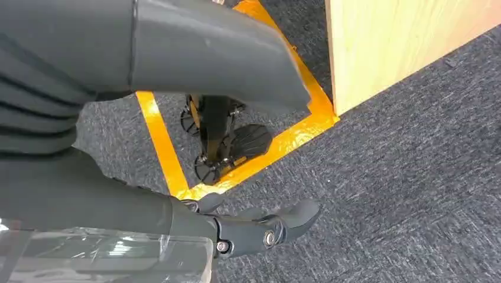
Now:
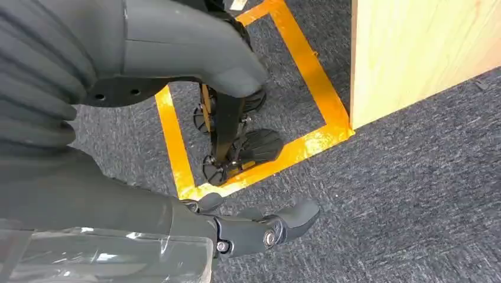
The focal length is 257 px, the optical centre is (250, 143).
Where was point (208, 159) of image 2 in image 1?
[200, 159]
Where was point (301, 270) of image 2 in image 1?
[302, 257]
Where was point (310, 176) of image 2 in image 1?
[301, 165]
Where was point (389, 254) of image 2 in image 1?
[384, 230]
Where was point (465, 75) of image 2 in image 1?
[435, 54]
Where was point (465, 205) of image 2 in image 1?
[448, 175]
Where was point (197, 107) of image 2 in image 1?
[183, 110]
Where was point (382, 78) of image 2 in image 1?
[359, 61]
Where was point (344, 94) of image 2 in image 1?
[326, 83]
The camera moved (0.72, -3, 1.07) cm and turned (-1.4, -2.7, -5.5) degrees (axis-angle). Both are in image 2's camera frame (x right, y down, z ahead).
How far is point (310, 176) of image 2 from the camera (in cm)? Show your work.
Match in image 1: (301, 165)
Lens distortion: small
Without the rotation = (301, 165) rotated by (1.4, 2.7, 5.5) degrees = (312, 164)
Disparity in y = 164 - 176 = -12 px
Pixels from centre = 164 - 143 = 21 px
Depth = (focal length * move down - pixels from centre * move ahead) / disparity = (257 * (-3) - 21 * 1.07) / (-12) = (-771 - 22.47) / (-12) = -793.47 / (-12) = 66.1 cm
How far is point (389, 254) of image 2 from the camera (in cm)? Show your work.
Match in image 1: (384, 230)
Lens distortion: small
Without the rotation = (384, 230) rotated by (1.4, 2.7, 5.5) degrees = (390, 238)
Disparity in y = 238 - 254 = -16 px
Pixels from centre = 238 - 143 = 95 px
Depth = (focal length * move down - pixels from centre * move ahead) / disparity = (257 * (-3) - 95 * 1.07) / (-16) = (-771 - 101.65) / (-16) = -872.65 / (-16) = 54.5 cm
